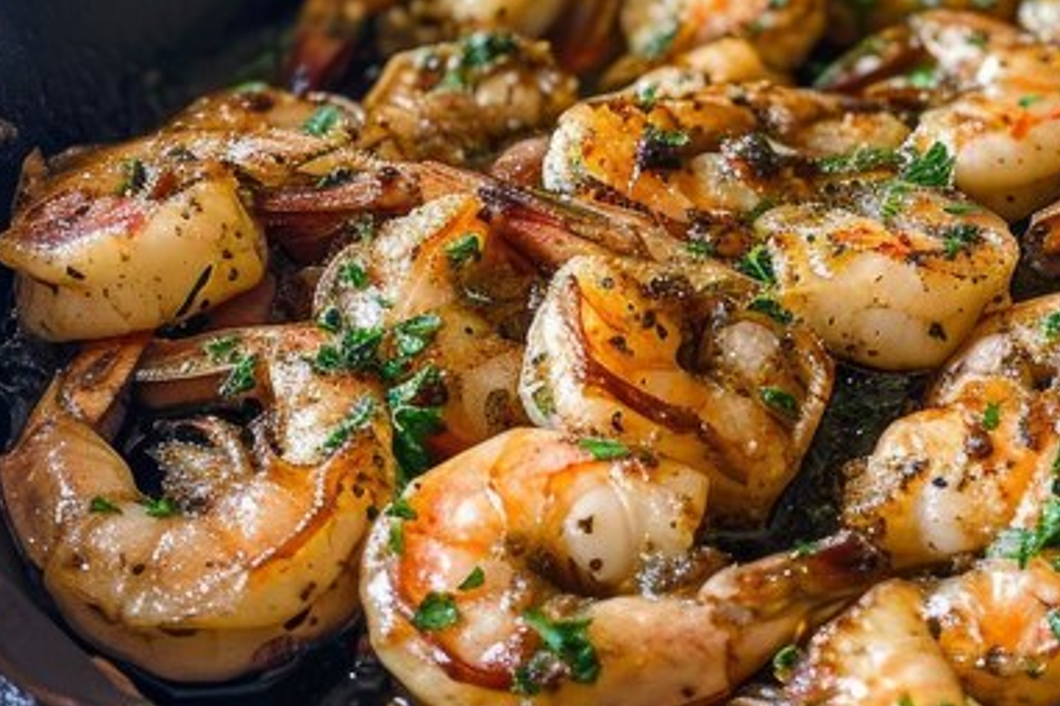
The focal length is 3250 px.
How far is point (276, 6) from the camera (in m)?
0.605
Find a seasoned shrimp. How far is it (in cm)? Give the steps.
Pixel: (580, 590)
Edges: (363, 579), (858, 590)
Apparent span = sqrt((858 - 363)^2 + (590 - 579)^2) = 495 px
Actual span ≈ 7.0 cm
Distance from the camera = focal length * actual span / apparent span = 3250 * 7.0 / 495 = 46.0 cm
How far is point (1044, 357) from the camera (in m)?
0.501
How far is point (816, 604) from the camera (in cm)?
45.9
